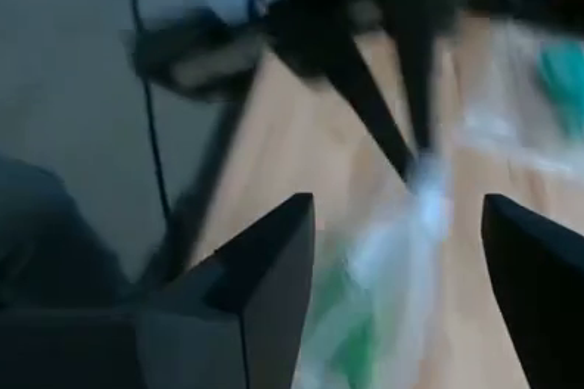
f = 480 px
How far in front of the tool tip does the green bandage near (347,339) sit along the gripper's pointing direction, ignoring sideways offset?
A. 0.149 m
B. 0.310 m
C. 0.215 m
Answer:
A. 0.149 m
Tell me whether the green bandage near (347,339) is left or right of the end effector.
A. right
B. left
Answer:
B. left
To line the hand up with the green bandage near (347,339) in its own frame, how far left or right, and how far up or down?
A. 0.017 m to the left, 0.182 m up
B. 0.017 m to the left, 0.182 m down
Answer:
B. 0.017 m to the left, 0.182 m down
